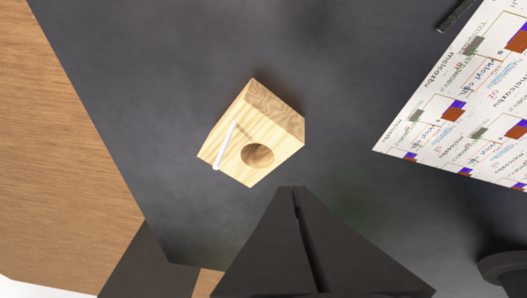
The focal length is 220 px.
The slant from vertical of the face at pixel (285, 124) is 0 deg.
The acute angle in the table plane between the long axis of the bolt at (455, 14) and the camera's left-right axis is 62 deg.
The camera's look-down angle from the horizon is 49 deg.
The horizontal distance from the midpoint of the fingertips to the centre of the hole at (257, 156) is 6.7 cm.
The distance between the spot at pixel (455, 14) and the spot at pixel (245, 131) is 18.3 cm.
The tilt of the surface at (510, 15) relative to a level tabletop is 0 deg.
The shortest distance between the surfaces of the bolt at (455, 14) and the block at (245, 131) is 12.8 cm.
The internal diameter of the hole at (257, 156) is 3.5 cm.
